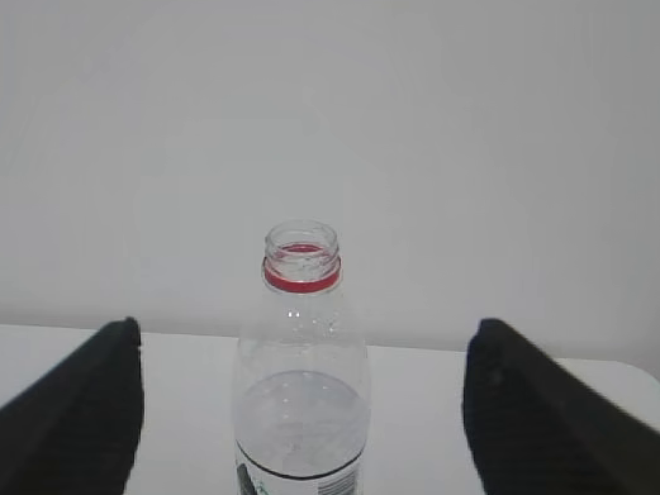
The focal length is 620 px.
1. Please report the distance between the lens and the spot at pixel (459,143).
45.0 cm.
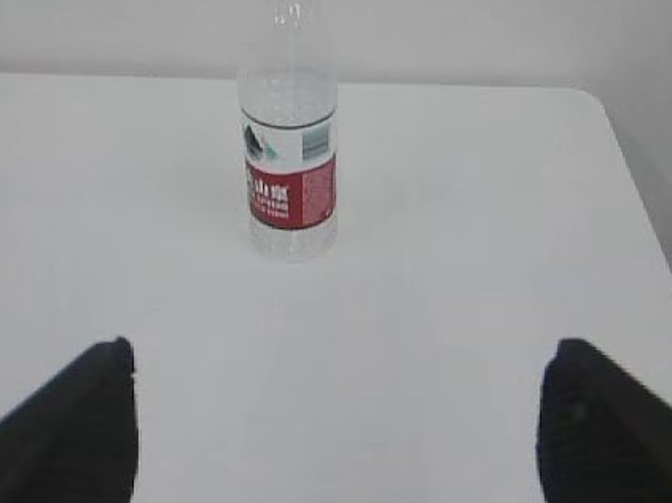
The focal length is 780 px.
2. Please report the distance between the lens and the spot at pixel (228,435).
45.7 cm.
